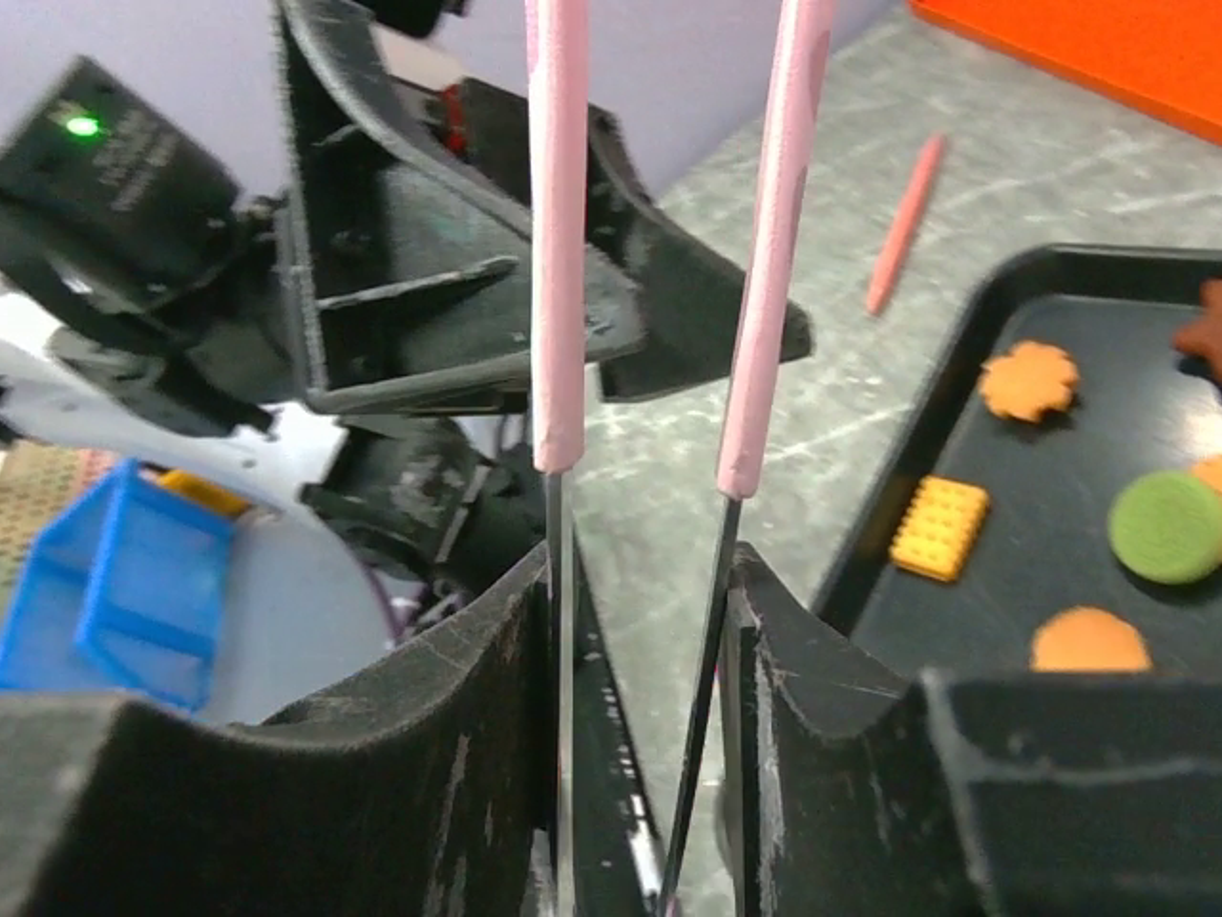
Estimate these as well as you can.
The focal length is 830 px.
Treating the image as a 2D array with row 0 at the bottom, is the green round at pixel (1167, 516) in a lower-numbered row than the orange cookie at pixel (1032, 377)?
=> yes
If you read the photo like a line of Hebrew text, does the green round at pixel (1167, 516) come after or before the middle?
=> before
